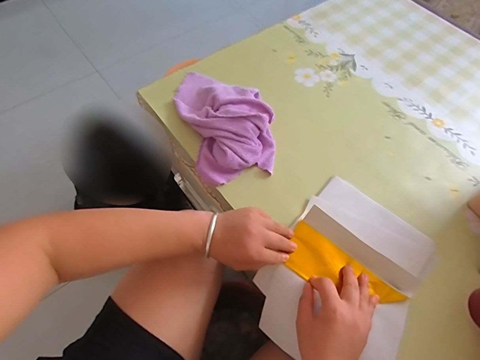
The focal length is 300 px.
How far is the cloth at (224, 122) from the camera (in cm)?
57.9
